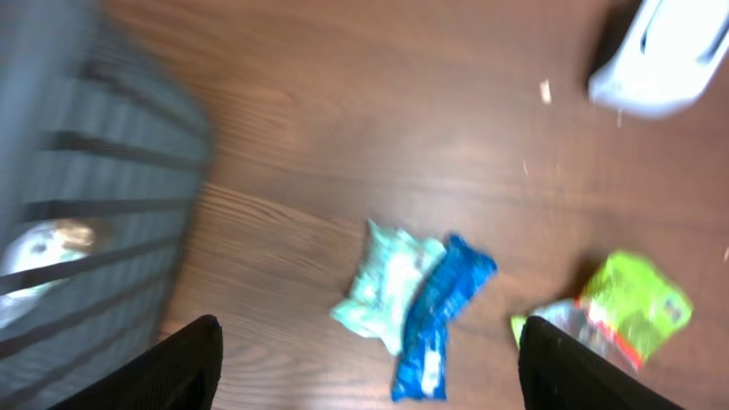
From where the picture was taken, the spot at pixel (597, 289) is about 15.0 inches away.
Measured from the camera, the spot at pixel (687, 302) is 16.5 inches away.
Relative to the camera, the spot at pixel (344, 372) sits at a depth of 16.4 inches.
The spot at pixel (219, 251) has a depth from the camera of 16.4 inches.
The distance separating the spot at pixel (687, 302) and the spot at pixel (219, 251) is roughly 21.2 inches.
Measured from the camera, the spot at pixel (534, 193) is 16.5 inches away.
From the viewpoint of this photo, the spot at pixel (652, 211) is 16.5 inches away.
The camera depth at the spot at pixel (320, 58) is 16.5 inches.
